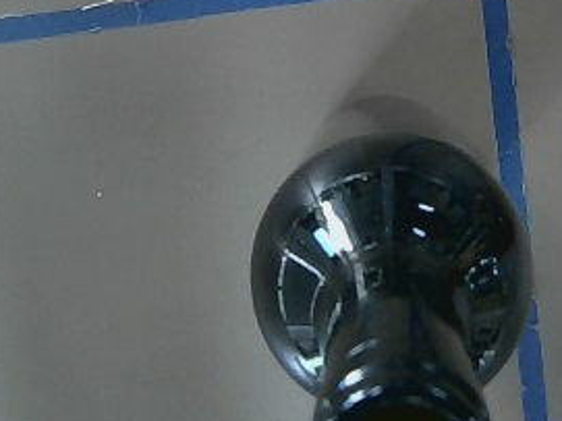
- What is the depth value of the surface at [113, 397]?
A. 206 millimetres
B. 424 millimetres
- B
- How far into the scene is the surface at [210, 96], counting from the camera?
A. 393 millimetres
B. 855 millimetres
- A
- Checking: how far is the surface at [504, 372] from the surface at [372, 36]?
A. 151 millimetres
B. 74 millimetres
C. 106 millimetres
- A
